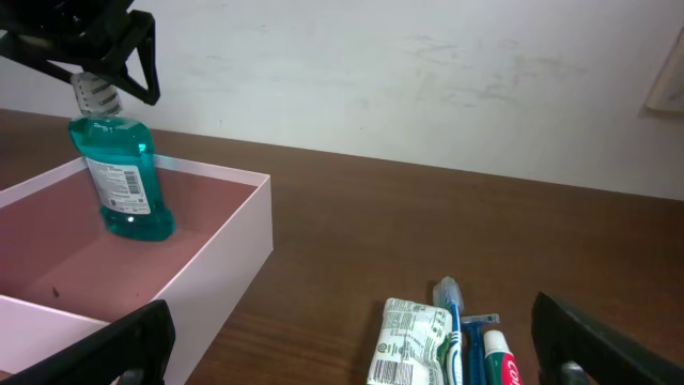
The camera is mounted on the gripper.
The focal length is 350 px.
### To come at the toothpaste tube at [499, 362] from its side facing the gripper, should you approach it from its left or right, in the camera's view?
left

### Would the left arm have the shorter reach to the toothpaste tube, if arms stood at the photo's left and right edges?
no

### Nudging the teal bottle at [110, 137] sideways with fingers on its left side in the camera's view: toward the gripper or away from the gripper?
toward the gripper

